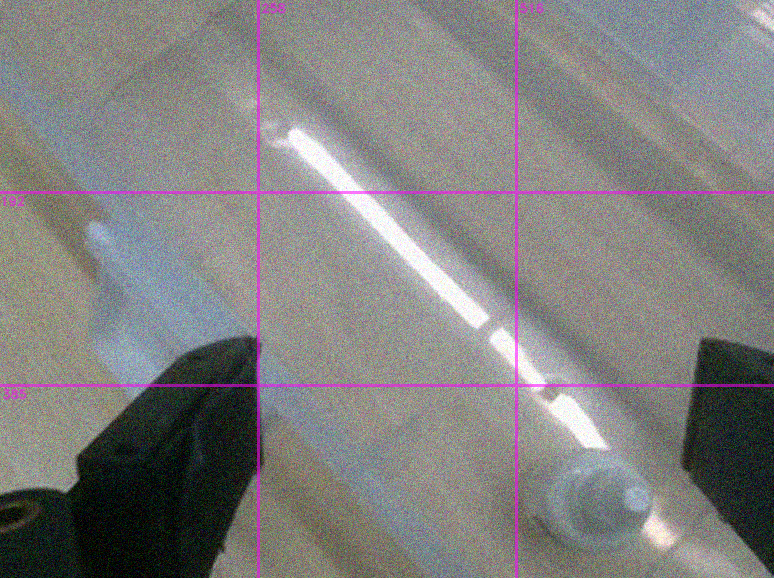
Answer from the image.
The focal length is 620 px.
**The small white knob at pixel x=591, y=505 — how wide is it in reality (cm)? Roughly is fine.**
about 3 centimetres

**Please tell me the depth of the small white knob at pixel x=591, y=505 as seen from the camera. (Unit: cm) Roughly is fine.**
about 17 centimetres

